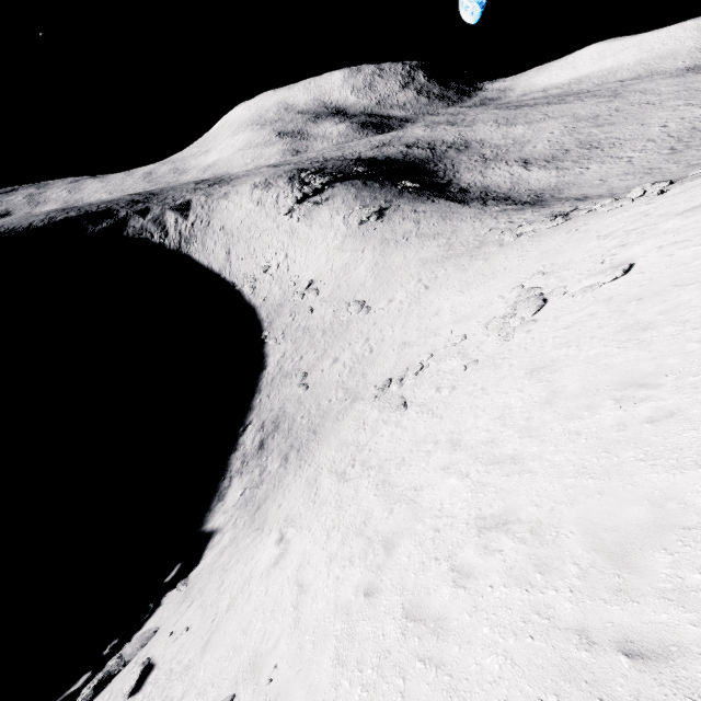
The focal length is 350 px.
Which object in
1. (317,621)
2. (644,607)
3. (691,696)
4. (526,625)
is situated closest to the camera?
(691,696)

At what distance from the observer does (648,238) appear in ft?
45.1

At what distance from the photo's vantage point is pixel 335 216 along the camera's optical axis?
5069 cm

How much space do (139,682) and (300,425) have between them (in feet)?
48.6

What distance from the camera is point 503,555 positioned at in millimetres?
6129

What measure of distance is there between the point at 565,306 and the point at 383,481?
32.4ft

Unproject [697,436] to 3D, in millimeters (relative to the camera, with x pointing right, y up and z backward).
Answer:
(5421, -1344, -5480)

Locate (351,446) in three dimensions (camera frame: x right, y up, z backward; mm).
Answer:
(28, -4901, -17922)

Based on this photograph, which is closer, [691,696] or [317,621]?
[691,696]

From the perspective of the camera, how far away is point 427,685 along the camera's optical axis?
5047mm

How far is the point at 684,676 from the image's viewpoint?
3.33 m

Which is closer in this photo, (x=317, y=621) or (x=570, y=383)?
(x=317, y=621)

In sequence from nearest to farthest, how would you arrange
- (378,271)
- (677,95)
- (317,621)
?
(317,621) < (378,271) < (677,95)

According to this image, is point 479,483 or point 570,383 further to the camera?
point 570,383

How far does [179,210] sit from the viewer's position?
59344 mm

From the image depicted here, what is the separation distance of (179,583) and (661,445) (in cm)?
1708

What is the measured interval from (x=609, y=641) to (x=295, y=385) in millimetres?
27317

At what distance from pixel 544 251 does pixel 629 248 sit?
27.8ft

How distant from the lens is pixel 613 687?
11.9 ft

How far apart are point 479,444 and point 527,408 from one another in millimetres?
1704

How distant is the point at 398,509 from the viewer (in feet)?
34.2

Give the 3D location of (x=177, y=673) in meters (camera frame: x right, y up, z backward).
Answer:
(-4.89, -9.15, -9.95)

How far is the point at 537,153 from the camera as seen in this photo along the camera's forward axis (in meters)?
61.3
